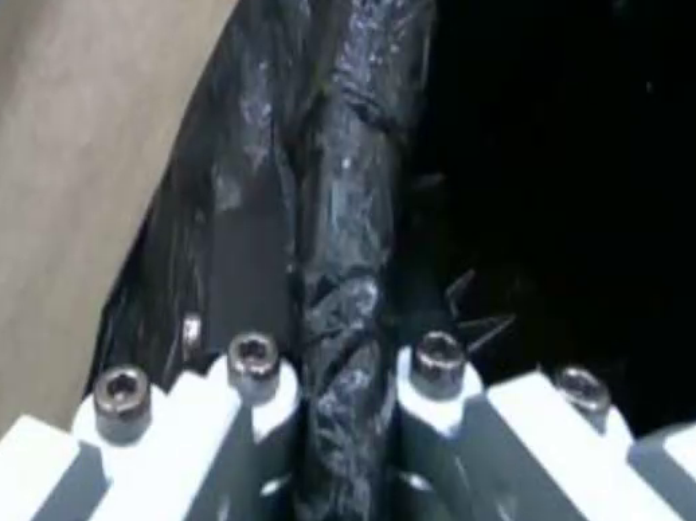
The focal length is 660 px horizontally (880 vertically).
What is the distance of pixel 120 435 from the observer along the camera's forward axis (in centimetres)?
8.5

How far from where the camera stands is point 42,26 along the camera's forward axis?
58.6 centimetres

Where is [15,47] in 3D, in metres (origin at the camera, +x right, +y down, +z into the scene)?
(-0.314, -0.151, 0.571)

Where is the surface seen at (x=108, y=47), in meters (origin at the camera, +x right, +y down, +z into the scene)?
(-0.227, -0.152, 0.587)

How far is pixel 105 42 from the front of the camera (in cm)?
59.0

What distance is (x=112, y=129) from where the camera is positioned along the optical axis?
21.64 inches

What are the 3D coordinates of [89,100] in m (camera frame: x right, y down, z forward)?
(-0.233, -0.109, 0.558)

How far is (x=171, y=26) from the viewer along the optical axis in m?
0.609

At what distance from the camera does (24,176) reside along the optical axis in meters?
0.516

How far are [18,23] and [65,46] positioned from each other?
54mm

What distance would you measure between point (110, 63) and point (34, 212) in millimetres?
137

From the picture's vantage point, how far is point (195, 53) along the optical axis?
0.599 metres

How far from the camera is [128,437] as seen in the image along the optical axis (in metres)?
0.086

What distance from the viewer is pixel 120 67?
0.580 meters
